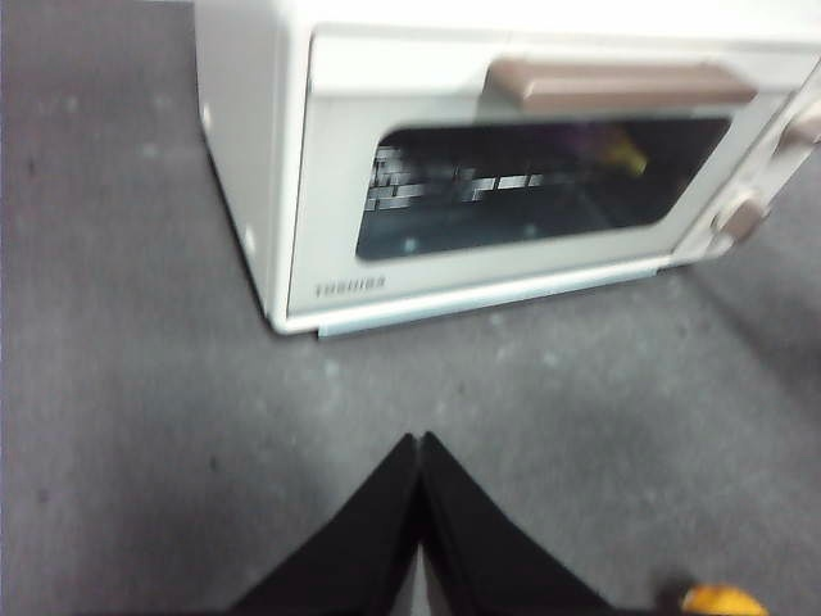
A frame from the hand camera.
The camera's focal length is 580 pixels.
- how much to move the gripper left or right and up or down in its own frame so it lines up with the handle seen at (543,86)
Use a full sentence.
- To line the gripper up with the handle seen at (543,86) in its own frame, it should move 4.5 cm to the right and 7.2 cm up.
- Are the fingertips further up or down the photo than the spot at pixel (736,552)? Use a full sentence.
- In the photo, the fingertips appear further up.
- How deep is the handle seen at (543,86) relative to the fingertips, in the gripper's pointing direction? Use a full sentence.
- Along the gripper's pointing direction, the handle seen at (543,86) lies ahead of the fingertips by 13.2 cm.
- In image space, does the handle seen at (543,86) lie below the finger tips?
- No.
